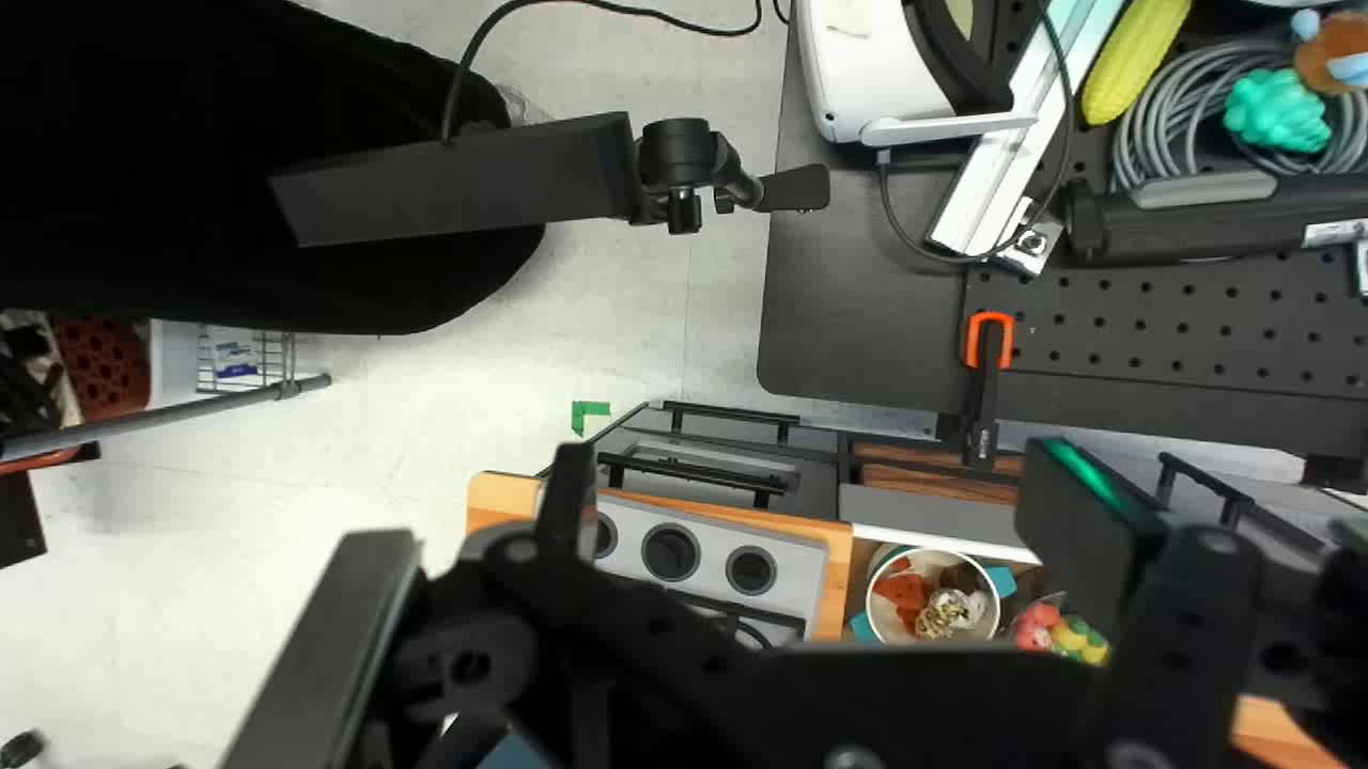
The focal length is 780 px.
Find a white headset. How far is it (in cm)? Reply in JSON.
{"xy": [888, 63], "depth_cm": 50.6}
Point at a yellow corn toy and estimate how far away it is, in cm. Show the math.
Pixel: (1135, 60)
Opposite edges: (1105, 42), (1154, 71)
Span in the image = √((1154 − 1105)² + (71 − 42)²) = 57 px
Physical span ≈ 3.4 cm
Distance from the camera = focal length × physical span ÷ span in the image = 780 × 3.4 ÷ 57 = 46.5 cm
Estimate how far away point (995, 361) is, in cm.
55.1
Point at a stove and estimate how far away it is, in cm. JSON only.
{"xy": [710, 582], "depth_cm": 78.7}
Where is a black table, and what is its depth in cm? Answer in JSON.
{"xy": [1175, 342], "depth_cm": 53.4}
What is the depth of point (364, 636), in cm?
9.1
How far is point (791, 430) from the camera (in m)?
1.280
